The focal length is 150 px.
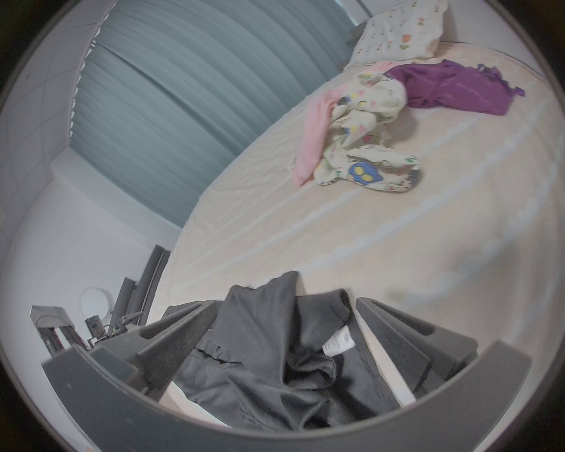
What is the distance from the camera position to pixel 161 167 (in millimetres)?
1481

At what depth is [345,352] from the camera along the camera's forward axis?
0.111 m

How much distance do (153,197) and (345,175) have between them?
2518mm

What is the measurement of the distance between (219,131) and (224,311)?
5.211ft

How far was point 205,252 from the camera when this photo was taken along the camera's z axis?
47.4 cm

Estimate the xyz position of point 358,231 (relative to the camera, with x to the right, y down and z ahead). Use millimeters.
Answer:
(90, 6, 169)

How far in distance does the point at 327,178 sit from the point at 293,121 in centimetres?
56.2

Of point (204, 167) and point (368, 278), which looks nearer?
point (368, 278)

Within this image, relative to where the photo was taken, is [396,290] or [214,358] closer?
[396,290]

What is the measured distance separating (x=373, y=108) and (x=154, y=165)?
219.5 centimetres

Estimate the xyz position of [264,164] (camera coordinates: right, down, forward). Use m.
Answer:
(-0.065, -0.228, 0.536)

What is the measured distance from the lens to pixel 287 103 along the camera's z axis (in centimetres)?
112.2

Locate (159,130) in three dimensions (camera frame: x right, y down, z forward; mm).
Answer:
(-1281, -997, 1158)

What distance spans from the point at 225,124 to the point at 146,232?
194.2cm

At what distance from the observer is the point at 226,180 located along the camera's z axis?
892 millimetres

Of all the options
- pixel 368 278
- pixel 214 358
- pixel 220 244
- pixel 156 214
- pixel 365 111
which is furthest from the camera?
pixel 156 214

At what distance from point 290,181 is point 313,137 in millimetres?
127

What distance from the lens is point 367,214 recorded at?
0.171 m

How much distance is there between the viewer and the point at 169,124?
1.141m

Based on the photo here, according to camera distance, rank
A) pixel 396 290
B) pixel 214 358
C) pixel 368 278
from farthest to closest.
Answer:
pixel 214 358 > pixel 368 278 > pixel 396 290

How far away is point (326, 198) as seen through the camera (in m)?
0.232

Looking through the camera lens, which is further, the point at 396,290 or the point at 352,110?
the point at 352,110

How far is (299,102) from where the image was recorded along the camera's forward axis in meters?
1.115
